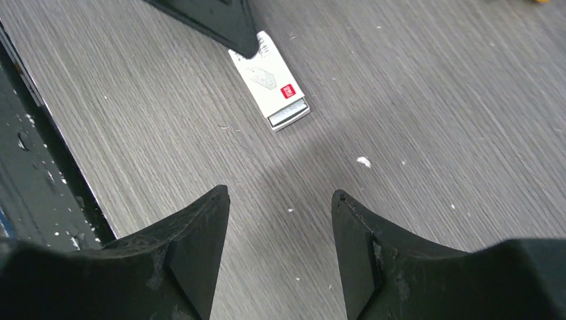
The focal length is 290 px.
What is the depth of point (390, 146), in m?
0.204
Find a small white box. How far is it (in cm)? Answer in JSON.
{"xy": [264, 71], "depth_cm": 19.8}
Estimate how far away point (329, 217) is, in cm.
20.6
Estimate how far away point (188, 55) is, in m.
0.220
